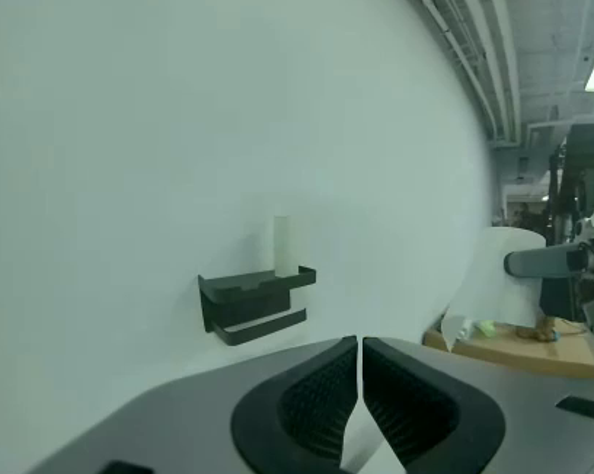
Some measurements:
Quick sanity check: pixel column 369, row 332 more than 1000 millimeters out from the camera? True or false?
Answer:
false
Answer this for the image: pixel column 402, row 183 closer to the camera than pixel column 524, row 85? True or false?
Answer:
true
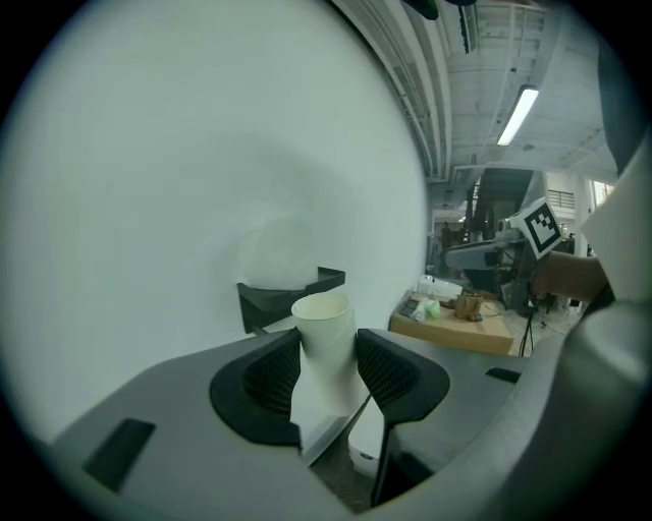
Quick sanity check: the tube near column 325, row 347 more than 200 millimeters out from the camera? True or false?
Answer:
false
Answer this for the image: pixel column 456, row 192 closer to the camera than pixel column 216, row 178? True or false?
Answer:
false
